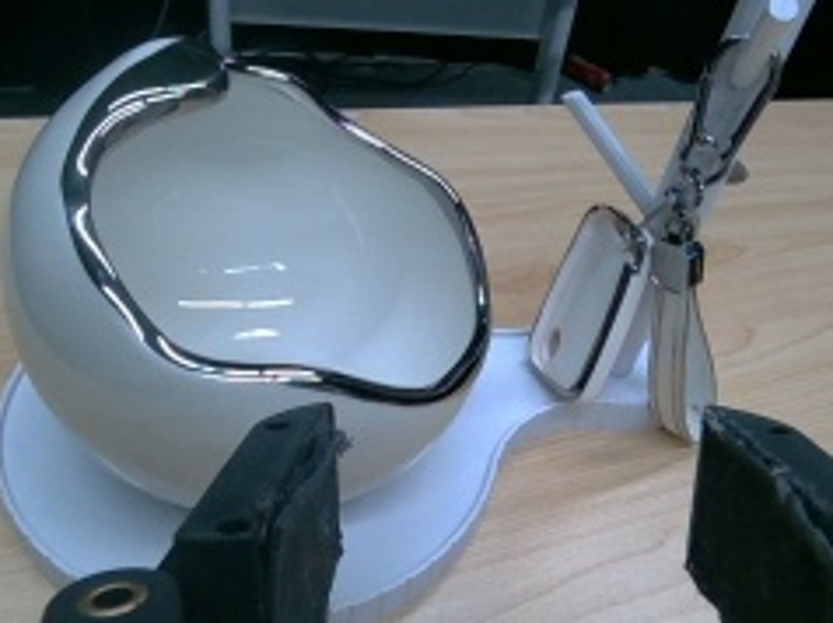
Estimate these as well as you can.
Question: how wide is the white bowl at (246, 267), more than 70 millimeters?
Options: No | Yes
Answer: Yes

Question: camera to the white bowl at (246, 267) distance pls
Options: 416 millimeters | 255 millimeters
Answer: 255 millimeters

